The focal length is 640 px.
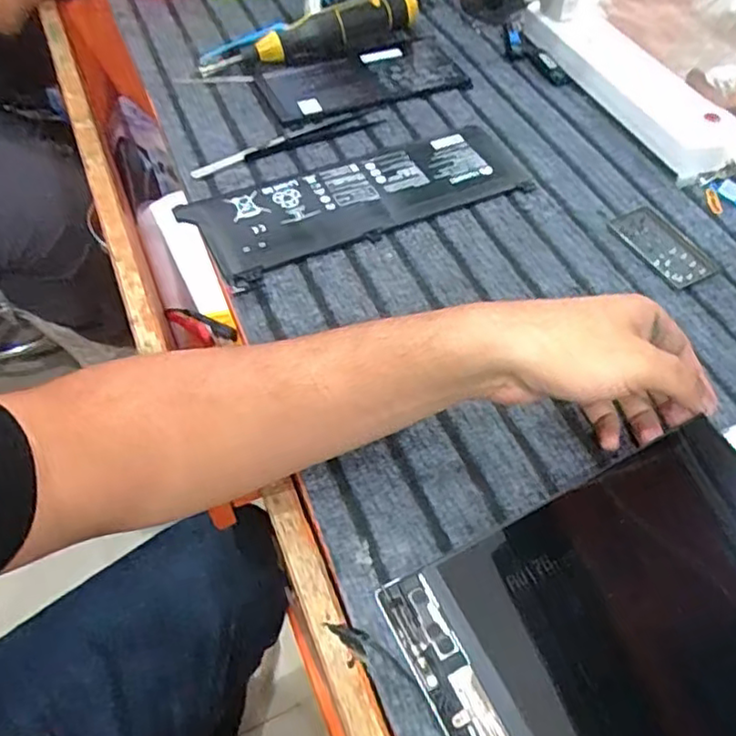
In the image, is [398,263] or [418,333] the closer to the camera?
[418,333]

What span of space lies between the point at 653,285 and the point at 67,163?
738mm

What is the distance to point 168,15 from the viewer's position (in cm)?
69.3

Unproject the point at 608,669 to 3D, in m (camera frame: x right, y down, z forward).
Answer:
(0.254, 0.318, 0.649)

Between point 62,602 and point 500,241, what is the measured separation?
0.478 metres

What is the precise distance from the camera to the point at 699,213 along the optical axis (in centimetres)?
50.0

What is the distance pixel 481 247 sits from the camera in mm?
479

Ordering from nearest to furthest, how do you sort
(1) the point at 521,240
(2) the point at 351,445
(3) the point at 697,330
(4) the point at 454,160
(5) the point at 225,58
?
(2) the point at 351,445 < (3) the point at 697,330 < (1) the point at 521,240 < (4) the point at 454,160 < (5) the point at 225,58

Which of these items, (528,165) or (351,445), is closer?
(351,445)

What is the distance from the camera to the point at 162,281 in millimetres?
669

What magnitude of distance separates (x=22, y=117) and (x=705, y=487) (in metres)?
1.003

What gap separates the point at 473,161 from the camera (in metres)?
0.536

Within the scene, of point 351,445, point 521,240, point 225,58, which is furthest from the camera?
point 225,58

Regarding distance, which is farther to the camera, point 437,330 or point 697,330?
point 697,330

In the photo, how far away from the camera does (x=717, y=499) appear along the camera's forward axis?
2.015 ft

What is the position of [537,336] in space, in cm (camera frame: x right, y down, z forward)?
(8.0, -1.5, 29.6)

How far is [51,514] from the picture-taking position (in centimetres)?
32.6

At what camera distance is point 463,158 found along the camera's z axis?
538 mm

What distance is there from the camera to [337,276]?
462 millimetres

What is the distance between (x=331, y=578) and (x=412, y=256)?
0.244 m

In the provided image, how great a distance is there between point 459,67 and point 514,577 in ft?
1.672

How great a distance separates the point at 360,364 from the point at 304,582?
120 mm

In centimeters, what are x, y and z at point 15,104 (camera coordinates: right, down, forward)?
(-47.1, -35.3, 91.4)
